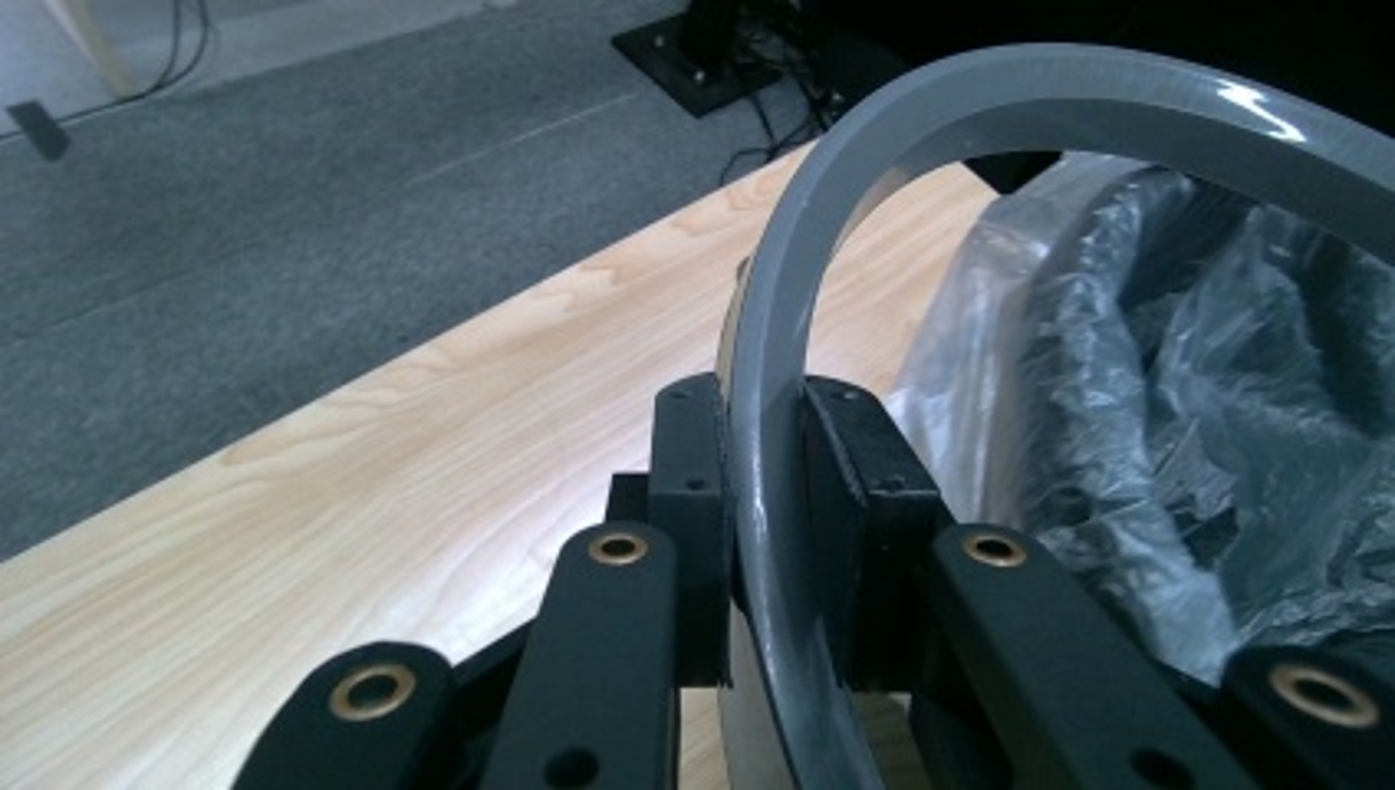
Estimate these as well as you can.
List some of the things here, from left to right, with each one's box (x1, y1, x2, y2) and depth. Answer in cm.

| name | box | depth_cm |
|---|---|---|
| black metal stand | [612, 3, 780, 118] | 165.0 |
| black cable | [717, 16, 829, 188] | 171.0 |

